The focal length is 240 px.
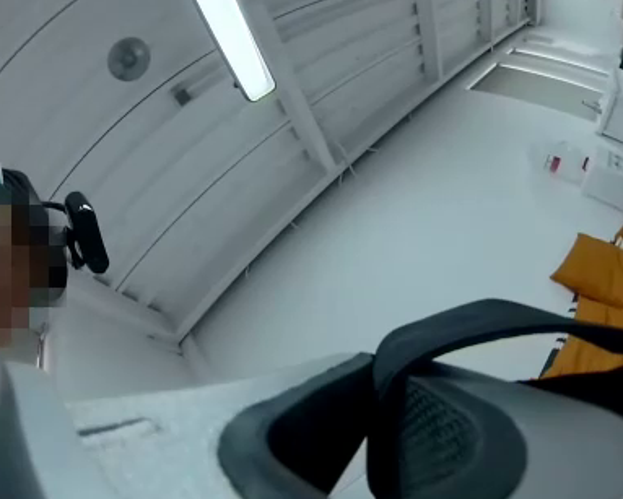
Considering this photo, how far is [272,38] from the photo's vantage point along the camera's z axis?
51.19 inches

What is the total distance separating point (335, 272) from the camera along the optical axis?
1.85 metres

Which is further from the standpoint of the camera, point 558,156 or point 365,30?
point 365,30

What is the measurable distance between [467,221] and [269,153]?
1665 mm

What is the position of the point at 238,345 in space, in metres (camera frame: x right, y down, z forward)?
(-0.593, 0.747, 1.928)

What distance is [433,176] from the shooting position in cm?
188.9

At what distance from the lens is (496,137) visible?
5.839 ft

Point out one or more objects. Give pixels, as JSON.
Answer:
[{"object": "strap", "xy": [544, 329]}]

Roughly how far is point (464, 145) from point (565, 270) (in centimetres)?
152.1

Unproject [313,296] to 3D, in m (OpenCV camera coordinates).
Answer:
(0.006, 0.350, 1.839)

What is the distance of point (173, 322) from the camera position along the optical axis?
2.06 meters

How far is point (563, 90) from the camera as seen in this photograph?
5.783 ft

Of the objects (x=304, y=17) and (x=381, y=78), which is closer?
(x=304, y=17)

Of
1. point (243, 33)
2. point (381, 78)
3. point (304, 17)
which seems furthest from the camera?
point (381, 78)

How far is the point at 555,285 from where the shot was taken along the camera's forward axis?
1018 mm

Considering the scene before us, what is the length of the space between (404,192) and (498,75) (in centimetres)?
297.5

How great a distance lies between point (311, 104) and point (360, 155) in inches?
26.78

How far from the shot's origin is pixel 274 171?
2.08 metres
